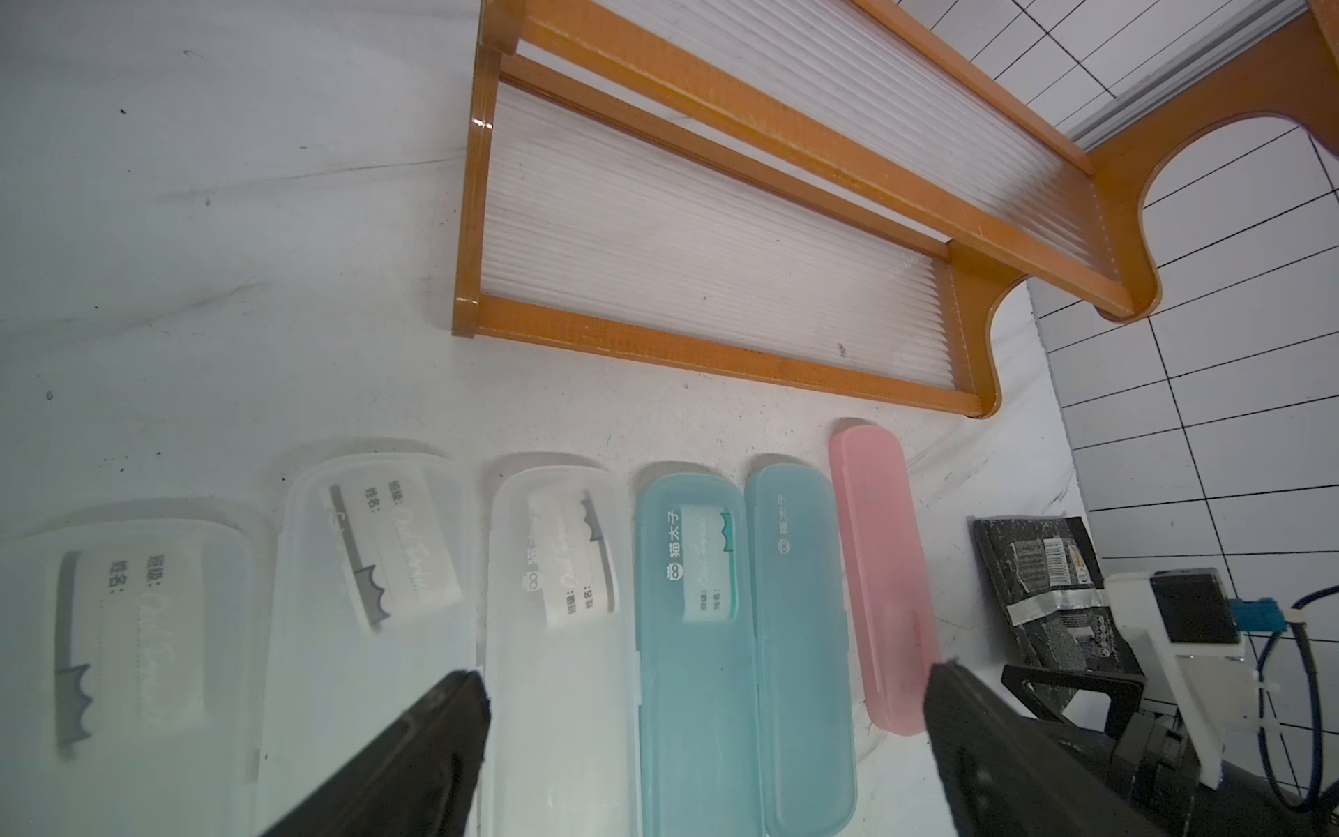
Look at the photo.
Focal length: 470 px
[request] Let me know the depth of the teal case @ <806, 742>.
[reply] Approximately 30.1 centimeters
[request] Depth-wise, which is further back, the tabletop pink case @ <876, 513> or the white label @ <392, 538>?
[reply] The tabletop pink case
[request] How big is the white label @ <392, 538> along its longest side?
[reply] Approximately 7.0 centimeters
